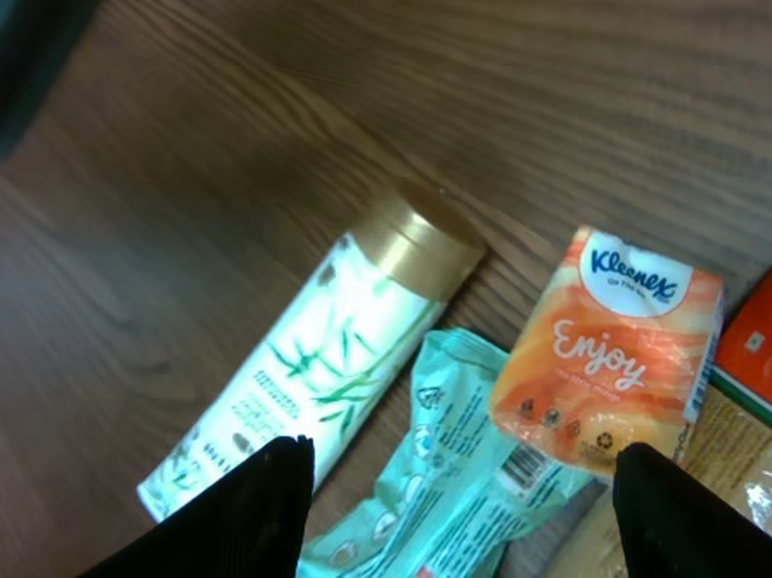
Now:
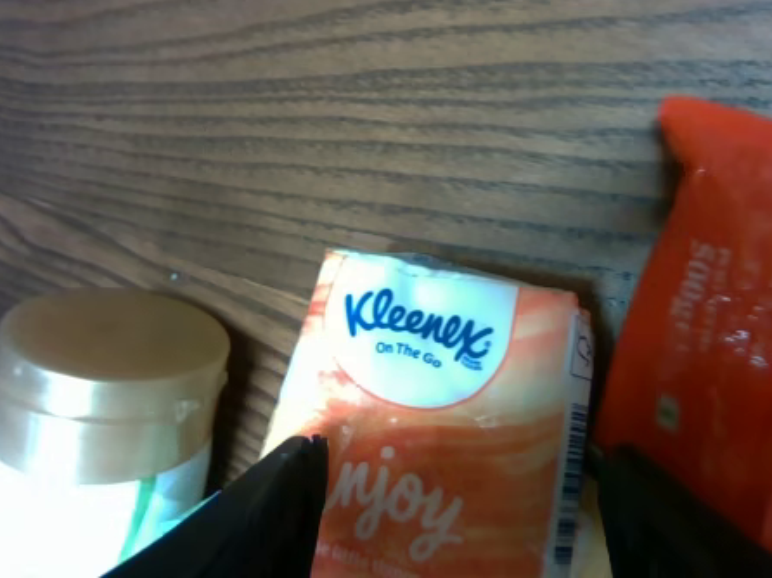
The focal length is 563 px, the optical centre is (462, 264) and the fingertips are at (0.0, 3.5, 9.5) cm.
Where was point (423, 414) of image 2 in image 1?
[630, 319]
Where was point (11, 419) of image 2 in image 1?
[381, 233]
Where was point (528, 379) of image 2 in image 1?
[693, 314]
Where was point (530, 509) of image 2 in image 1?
[683, 377]
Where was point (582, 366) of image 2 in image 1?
[719, 316]
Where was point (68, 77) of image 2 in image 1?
[401, 37]
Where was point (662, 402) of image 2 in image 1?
[753, 335]
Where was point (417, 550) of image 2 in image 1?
[619, 384]
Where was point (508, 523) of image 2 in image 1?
[669, 382]
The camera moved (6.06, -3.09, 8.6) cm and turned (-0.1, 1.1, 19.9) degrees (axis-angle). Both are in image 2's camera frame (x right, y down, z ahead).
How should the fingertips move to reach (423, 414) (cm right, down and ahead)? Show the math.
In image 1: (630, 319)
Lens distortion: small
Without the rotation = (630, 319) rotated by (0.1, -1.1, -19.9) degrees = (627, 259)
Parallax in x = 627 - 423 = 204 px
Pixels from centre = 627 - 462 = 165 px
Depth = (focal length * move right - pixels from centre * move ahead) / parallax = (563 * 6.06 - 165 * 8.6) / 204 = (3411.78 - 1419) / 204 = 1992.78 / 204 = 9.8 cm
Right of the camera = (x - centre x) * depth / focal length = (423 - 462) * 9.8 / 563 = -0.7 cm
Down from the camera = (y - centre y) * depth / focal length = (414 - 264) * 9.8 / 563 = 2.6 cm
From the fingertips = (right, down, depth) - fingertips = (-0.7, 2.6, 9.8) - (0.0, 3.5, 9.5) = (-0.7, -0.9, 0.3) cm
If I closed now, would that point be between the fingertips? maybe
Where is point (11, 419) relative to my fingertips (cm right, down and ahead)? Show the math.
In image 1: (381, 233)
Lens distortion: small
Without the rotation = (381, 233) rotated by (0.1, -1.1, -19.9) degrees = (364, 263)
Parallax in x = 364 - 11 = 353 px
Pixels from centre = 364 - 462 = -98 px
Depth = (focal length * move right - pixels from centre * move ahead) / parallax = (563 * 6.06 - (-98) * 8.6) / 353 = (3411.78 - (-842.8)) / 353 = 4254.58 / 353 = 12.1 cm
Right of the camera ≈ -9.9 cm
Down from the camera ≈ 3.4 cm
From the fingertips = (right, down, depth) - fingertips = (-9.9, 3.4, 12.1) - (0.0, 3.5, 9.5) = (-9.9, -0.1, 2.6) cm
If I closed now, would that point be between the fingertips? no
